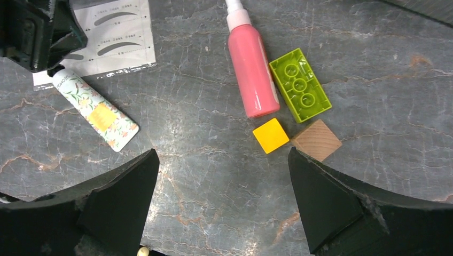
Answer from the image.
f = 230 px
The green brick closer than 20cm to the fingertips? Yes
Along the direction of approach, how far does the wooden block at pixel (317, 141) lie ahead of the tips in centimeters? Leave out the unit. 3.8
